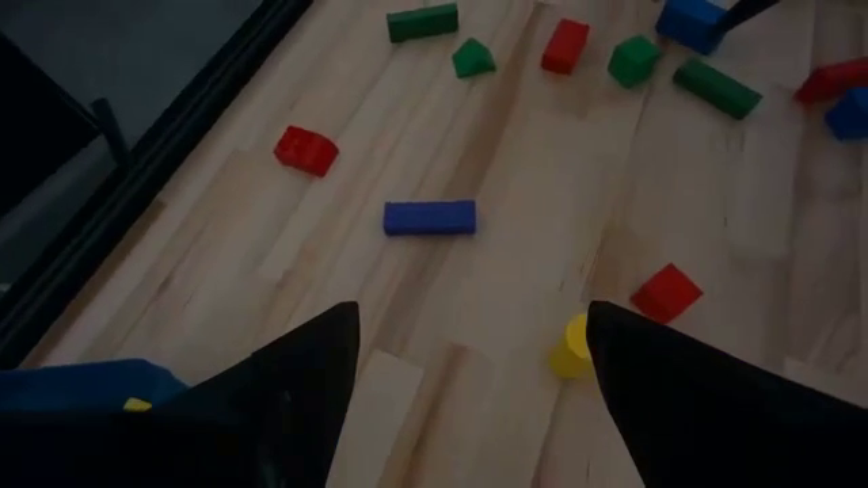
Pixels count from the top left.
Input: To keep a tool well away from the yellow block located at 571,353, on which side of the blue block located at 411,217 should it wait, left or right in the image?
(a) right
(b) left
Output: b
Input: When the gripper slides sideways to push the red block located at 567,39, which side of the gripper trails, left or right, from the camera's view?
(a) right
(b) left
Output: b
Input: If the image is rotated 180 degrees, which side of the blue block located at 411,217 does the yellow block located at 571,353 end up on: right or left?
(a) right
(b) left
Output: b
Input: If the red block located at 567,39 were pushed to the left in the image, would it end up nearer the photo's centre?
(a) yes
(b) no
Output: a
